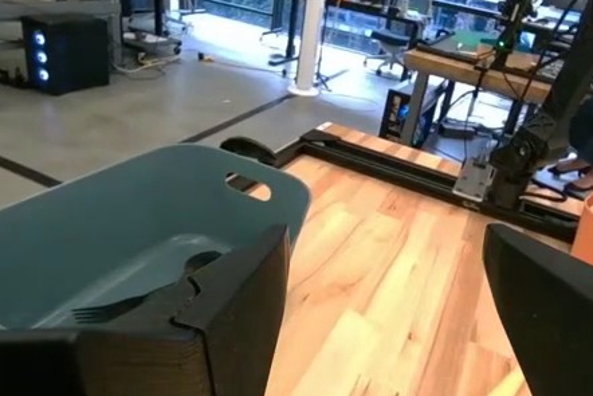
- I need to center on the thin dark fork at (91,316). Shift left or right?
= left
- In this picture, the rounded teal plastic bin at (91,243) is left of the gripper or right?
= left
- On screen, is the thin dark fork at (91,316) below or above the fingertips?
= below
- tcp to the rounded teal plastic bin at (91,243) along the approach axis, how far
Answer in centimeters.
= 26.0
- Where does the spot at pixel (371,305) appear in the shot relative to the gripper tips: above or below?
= below
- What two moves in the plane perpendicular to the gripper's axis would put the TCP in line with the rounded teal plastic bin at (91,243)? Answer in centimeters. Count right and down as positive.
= -25.2, 15.0
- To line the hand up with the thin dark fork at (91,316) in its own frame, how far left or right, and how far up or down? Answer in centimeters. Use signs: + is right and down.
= -24.3, 20.4
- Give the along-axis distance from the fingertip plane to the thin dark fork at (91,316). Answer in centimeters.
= 22.3
